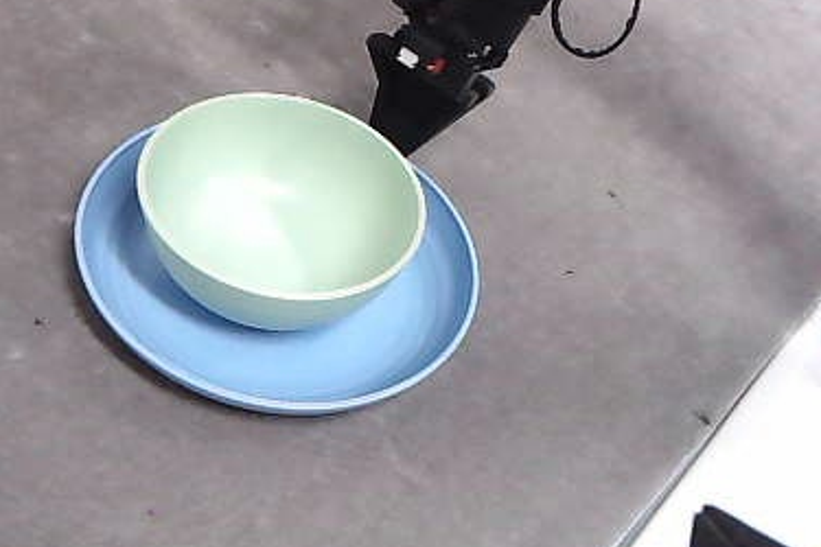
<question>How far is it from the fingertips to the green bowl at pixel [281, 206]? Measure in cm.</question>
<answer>40.6 centimeters</answer>
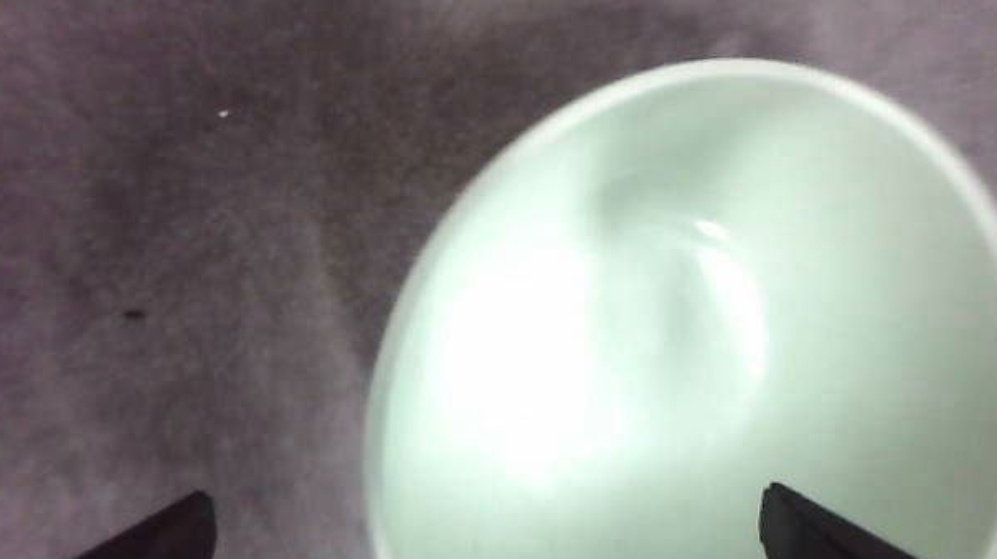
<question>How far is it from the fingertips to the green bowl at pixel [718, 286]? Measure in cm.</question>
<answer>10.0 centimeters</answer>
